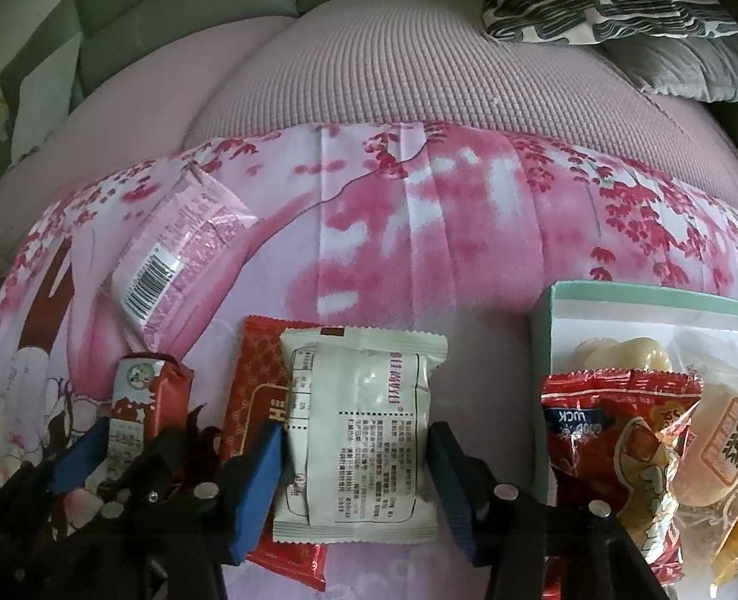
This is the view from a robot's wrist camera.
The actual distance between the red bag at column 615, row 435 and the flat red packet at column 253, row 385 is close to 14.2 cm.
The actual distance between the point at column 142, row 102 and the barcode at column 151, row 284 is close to 46.8 cm.
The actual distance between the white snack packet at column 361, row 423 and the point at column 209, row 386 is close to 8.6 cm.
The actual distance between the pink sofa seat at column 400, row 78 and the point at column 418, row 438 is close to 27.7 cm.
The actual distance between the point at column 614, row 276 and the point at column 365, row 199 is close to 14.3 cm.
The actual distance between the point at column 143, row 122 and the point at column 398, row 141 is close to 39.7 cm.
